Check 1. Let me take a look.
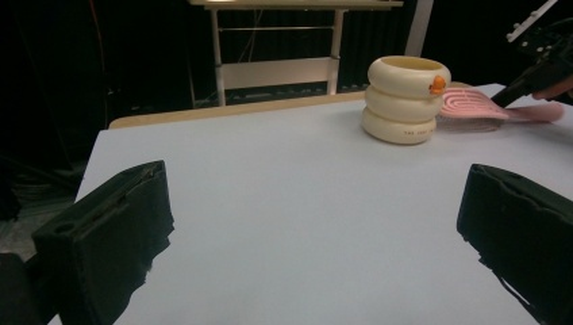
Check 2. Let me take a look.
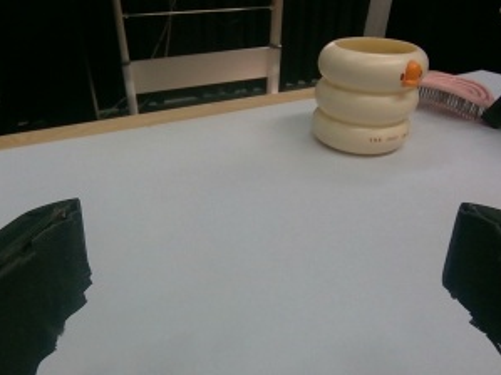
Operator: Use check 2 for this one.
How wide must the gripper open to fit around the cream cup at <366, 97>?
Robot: Width-wise, the cream cup at <366, 97> comes in at 3.8 inches.
